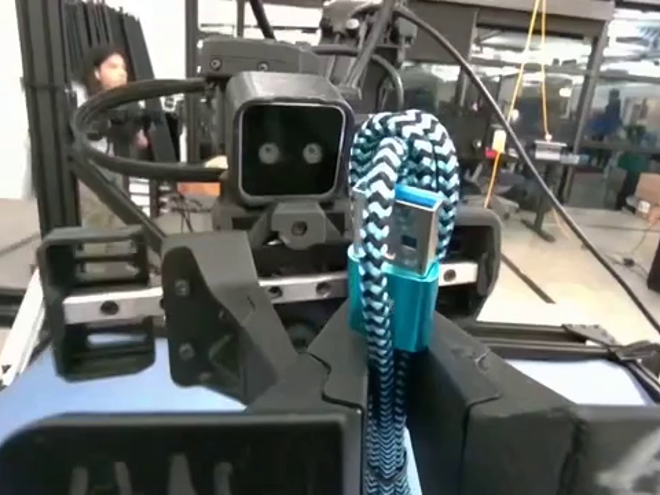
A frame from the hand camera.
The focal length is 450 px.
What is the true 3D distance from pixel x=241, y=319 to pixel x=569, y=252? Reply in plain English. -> The 3D distance between pixel x=241, y=319 and pixel x=569, y=252 comes to 152.2 in.
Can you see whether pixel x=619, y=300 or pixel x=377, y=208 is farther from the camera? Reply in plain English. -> Of pixel x=619, y=300 and pixel x=377, y=208, the one with the larger depth is pixel x=619, y=300.
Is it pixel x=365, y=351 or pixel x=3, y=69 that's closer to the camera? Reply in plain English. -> Weighing pixel x=365, y=351 against pixel x=3, y=69 for camera distance, the nearer is pixel x=365, y=351.
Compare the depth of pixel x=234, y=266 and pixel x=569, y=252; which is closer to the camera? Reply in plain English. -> Between pixel x=234, y=266 and pixel x=569, y=252, the lens is nearest to pixel x=234, y=266.
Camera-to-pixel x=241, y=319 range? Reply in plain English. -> By my estimate, pixel x=241, y=319 is 5.0 in from the camera.
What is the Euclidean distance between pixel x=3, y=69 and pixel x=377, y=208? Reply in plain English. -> The straight-line distance between pixel x=3, y=69 and pixel x=377, y=208 is 164.9 in.
